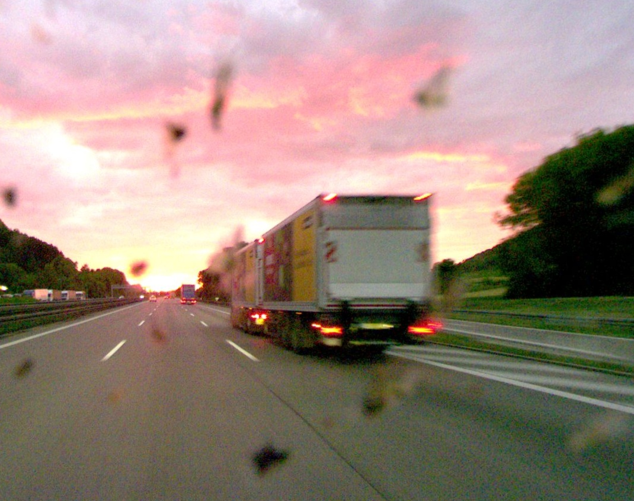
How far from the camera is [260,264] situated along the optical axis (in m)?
21.0

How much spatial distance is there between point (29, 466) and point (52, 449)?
0.61 meters

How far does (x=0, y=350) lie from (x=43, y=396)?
9088mm

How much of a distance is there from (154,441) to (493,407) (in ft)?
17.6

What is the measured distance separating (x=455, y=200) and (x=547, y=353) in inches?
283

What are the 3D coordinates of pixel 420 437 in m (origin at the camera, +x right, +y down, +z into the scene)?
(1.03, 2.00, 6.60)

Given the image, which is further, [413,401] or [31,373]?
[31,373]

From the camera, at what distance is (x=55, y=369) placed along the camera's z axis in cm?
1156

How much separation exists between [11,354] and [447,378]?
444 inches

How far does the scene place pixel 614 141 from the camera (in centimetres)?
7773

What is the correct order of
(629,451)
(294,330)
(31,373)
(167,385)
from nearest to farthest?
(629,451)
(167,385)
(31,373)
(294,330)

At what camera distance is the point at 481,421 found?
25.1 feet

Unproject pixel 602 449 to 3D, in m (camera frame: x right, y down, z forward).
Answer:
(2.65, 1.95, 6.45)

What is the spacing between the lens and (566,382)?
38.1 ft

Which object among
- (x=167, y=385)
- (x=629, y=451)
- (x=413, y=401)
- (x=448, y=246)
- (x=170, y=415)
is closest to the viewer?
(x=629, y=451)

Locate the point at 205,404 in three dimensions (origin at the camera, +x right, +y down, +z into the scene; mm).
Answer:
(-1645, 2218, 8185)

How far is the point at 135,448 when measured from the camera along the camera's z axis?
18.2ft

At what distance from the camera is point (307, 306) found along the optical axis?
14236mm

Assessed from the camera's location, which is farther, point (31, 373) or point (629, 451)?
point (31, 373)

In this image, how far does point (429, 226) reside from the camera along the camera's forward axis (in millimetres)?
12923

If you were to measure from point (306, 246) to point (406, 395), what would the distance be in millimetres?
5687

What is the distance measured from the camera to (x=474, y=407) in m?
9.15

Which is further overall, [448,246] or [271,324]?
[271,324]
